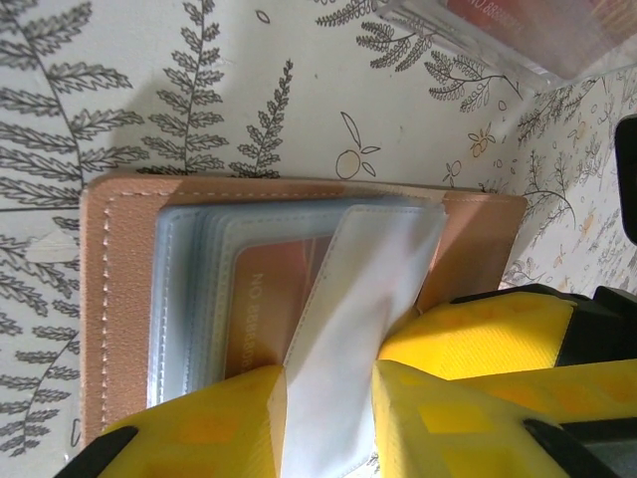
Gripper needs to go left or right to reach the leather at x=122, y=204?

Left

